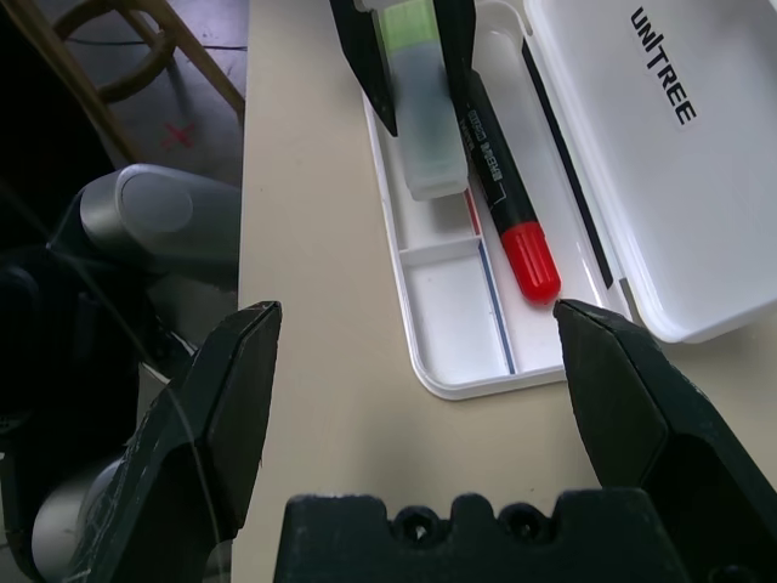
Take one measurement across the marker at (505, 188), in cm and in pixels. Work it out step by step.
Real size ≈ 1.7 cm
Opposite edges: (486, 196), (522, 182)
Apparent size = √((522 - 486)² + (196 - 182)²) = 39 px
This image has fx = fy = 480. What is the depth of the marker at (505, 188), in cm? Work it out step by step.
Depth = focal length × real size / apparent size = 480 × 1.7 / 39 = 20.9 cm
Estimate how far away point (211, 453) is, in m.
0.078
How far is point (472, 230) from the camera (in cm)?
21.5
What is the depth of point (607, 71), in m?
0.199
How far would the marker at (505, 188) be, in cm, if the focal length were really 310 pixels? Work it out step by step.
Depth = focal length × real size / apparent size = 310 × 1.7 / 39 = 13.5 cm
